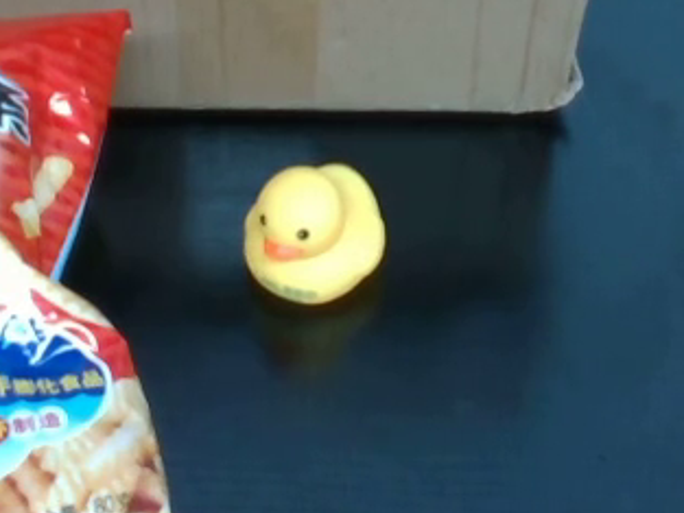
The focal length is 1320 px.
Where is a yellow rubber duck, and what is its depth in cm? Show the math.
Position in the image: (315, 232)
Edges: (245, 234), (383, 234)
Size in the image = 383 - 245 = 138 px
Actual size ≈ 4.5 cm
Distance = focal length * actual size / size in the image = 1320 * 4.5 / 138 = 43.0 cm
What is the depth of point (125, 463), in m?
0.328
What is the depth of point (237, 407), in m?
0.406
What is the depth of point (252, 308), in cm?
43.8
